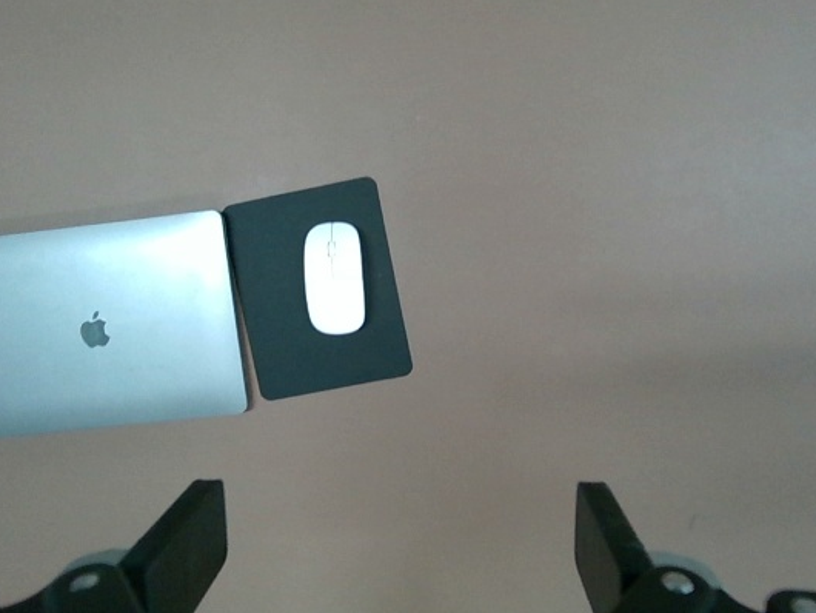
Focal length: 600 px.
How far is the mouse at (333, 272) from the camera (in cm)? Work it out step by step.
Actual size ≈ 11.4 cm
Edges: (330, 222), (337, 334)
Size in pixels = √((337 - 330)² + (334 - 222)²) = 112 px
Distance = focal length × actual size / size in pixels = 600 × 11.4 / 112 = 61.1 cm
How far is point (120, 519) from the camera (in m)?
0.642
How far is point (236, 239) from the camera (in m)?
0.615
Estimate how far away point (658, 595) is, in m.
0.101
